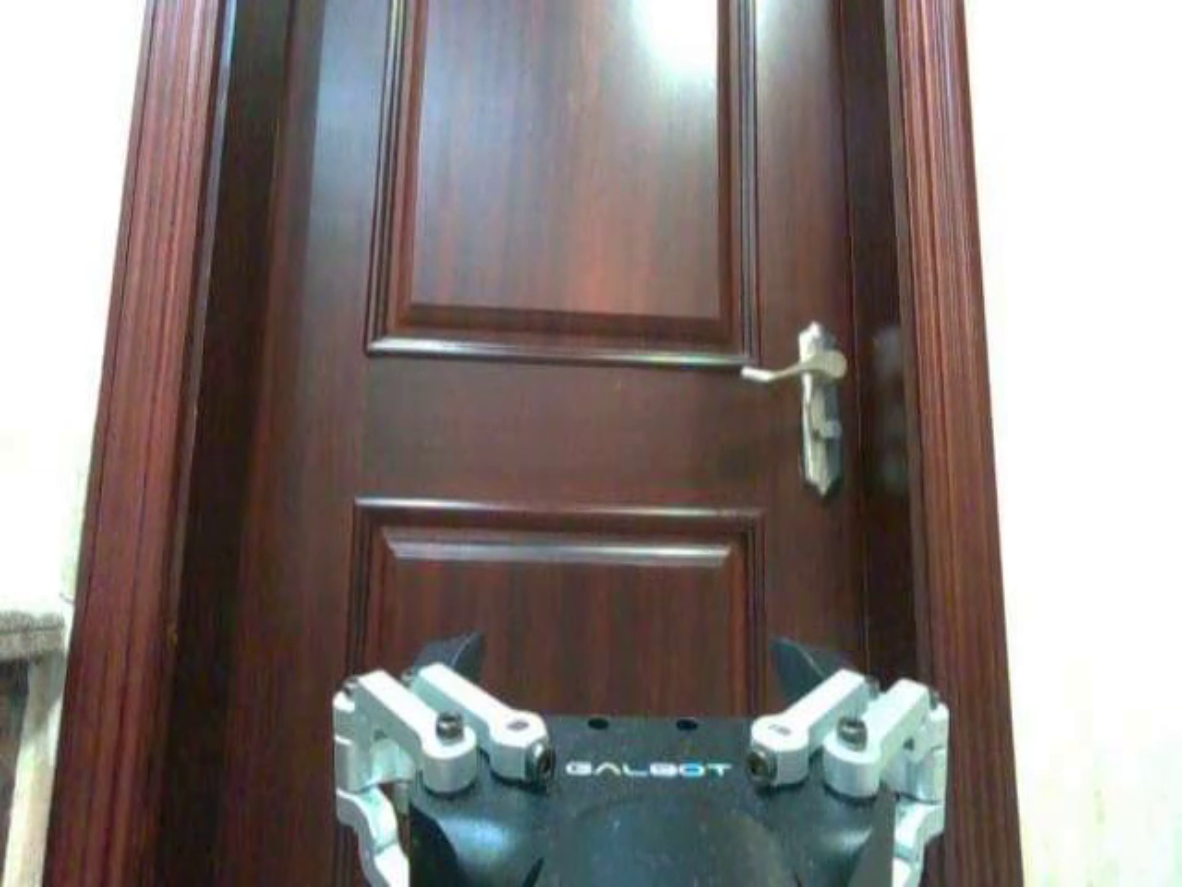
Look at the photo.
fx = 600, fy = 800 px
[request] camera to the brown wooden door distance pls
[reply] around 69.4 cm
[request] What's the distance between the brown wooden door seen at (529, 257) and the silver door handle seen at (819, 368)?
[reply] around 34.1 cm
